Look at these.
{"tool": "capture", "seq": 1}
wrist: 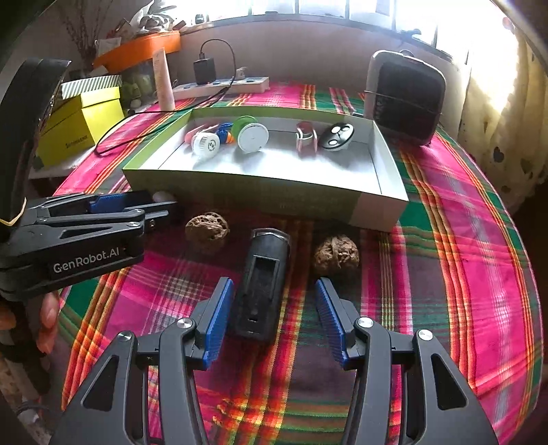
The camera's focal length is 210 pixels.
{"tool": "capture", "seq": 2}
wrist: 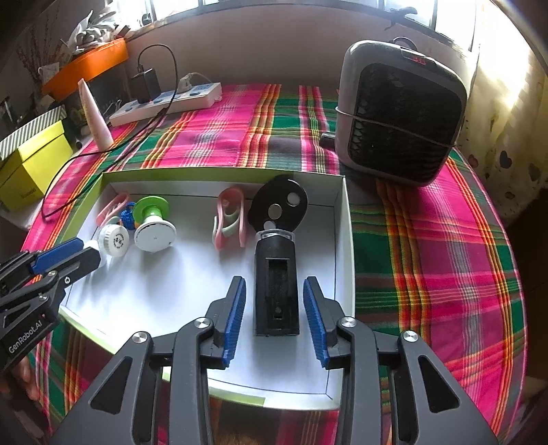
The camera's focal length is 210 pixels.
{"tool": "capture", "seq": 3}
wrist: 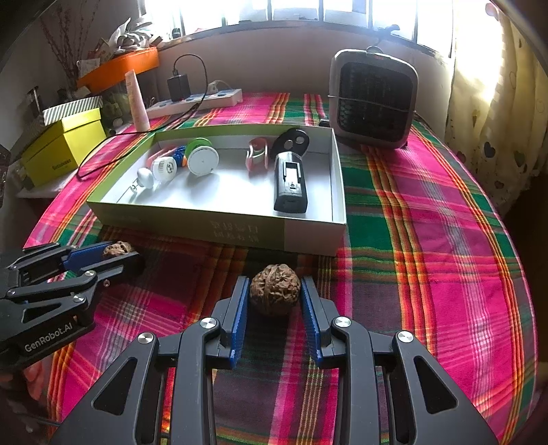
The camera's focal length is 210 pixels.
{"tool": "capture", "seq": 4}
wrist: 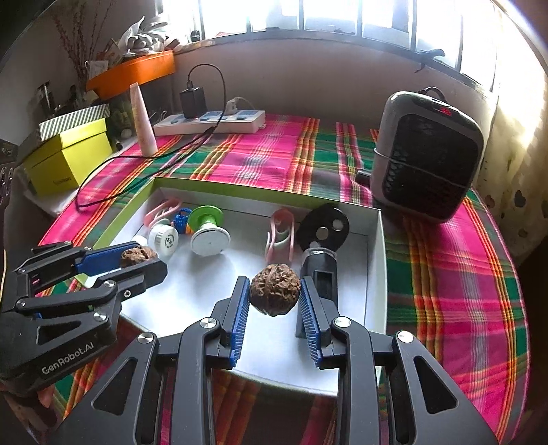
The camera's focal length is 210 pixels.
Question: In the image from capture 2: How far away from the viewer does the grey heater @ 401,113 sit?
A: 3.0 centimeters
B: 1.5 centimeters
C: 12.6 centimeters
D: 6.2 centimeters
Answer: C

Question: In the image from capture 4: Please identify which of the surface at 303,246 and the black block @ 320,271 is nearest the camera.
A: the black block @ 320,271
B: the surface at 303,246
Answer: A

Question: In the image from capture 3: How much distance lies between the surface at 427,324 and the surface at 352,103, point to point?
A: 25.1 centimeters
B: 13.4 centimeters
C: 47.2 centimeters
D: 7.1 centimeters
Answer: A

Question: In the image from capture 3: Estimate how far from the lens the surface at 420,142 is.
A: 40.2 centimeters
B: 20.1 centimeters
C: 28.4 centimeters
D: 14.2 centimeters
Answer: C

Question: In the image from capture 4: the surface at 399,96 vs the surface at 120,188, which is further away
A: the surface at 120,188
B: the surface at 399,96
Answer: A

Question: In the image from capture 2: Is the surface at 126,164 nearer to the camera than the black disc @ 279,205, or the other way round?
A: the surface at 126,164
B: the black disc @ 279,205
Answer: B

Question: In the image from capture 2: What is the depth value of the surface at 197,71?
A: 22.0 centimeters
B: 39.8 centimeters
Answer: B

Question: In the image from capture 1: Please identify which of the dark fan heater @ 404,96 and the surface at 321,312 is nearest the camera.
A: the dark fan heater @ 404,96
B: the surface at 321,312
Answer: B

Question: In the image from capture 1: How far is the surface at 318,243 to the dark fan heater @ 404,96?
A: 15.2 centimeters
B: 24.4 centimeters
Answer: B

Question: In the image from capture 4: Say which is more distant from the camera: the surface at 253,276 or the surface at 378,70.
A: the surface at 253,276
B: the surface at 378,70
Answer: B

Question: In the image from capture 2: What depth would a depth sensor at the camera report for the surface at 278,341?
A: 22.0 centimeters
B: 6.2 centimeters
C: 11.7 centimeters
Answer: C

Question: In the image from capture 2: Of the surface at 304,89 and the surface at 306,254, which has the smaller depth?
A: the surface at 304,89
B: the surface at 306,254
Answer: B

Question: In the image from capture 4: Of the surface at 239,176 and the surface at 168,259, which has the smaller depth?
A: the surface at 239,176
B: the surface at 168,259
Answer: B

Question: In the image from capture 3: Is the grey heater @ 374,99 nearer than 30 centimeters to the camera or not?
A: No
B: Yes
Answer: B

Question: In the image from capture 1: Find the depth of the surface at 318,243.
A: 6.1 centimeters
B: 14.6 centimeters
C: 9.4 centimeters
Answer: B

